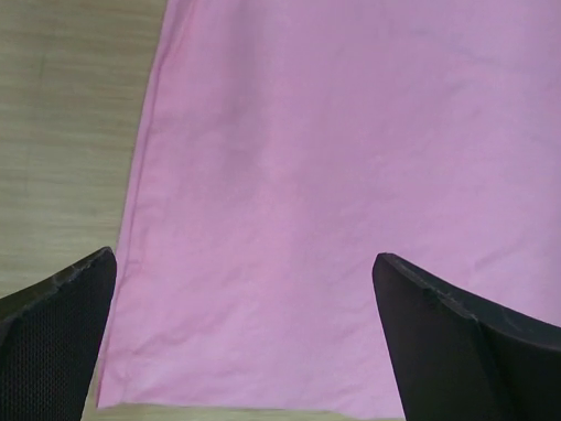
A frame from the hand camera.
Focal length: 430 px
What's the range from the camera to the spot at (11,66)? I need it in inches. 11.3 in
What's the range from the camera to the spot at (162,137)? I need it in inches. 12.6 in
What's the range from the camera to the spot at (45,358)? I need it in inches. 3.6 in
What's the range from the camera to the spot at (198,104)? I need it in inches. 12.6 in
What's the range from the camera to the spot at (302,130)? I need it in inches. 13.4 in
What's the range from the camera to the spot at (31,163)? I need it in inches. 12.0 in
